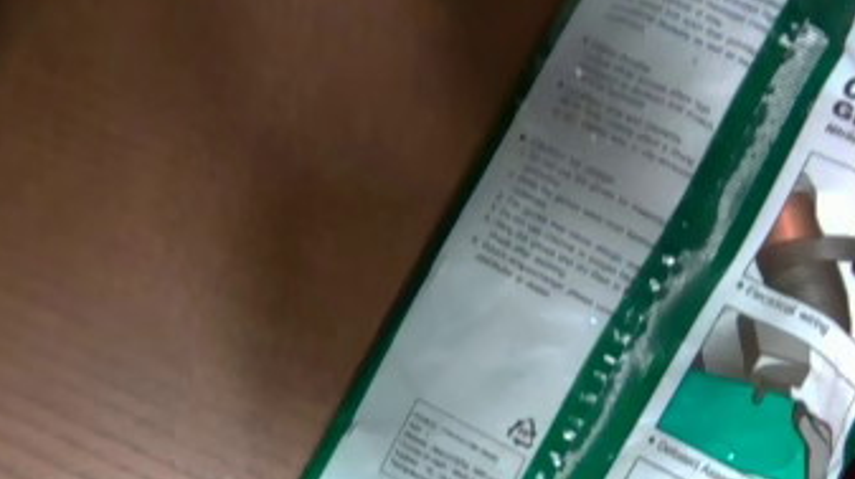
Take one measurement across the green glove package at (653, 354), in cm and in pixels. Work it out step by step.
True size ~ 12.7 cm
Edges: (443, 238), (846, 462)
Size in the image = sqrt((846 - 443)**2 + (462 - 238)**2) = 461 px
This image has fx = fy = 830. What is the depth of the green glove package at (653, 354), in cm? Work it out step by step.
Distance = focal length * true size / size in the image = 830 * 12.7 / 461 = 22.9 cm
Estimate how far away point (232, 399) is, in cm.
23.7
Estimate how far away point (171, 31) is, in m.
0.24
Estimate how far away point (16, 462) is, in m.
0.23
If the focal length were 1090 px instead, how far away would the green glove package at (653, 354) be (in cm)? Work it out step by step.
Distance = focal length * true size / size in the image = 1090 * 12.7 / 461 = 30.0 cm
